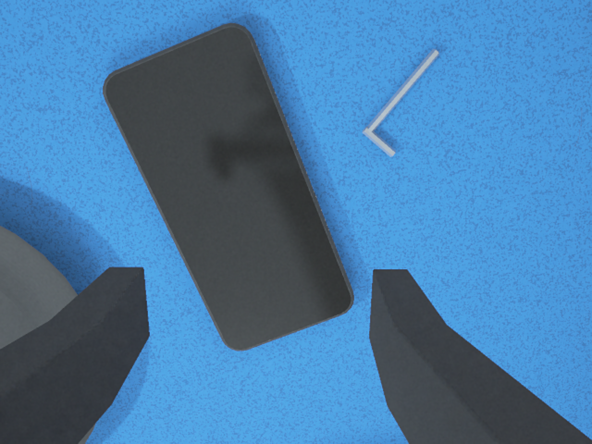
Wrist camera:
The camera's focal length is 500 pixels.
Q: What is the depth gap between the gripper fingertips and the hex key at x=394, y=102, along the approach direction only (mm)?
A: approximately 124 mm
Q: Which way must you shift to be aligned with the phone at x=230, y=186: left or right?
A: left
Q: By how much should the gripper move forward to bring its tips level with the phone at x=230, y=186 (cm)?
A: approximately 12 cm
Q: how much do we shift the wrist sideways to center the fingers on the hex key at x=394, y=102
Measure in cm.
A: 6 cm to the right
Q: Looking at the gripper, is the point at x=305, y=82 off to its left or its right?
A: right
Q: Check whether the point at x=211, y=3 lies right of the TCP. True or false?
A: false
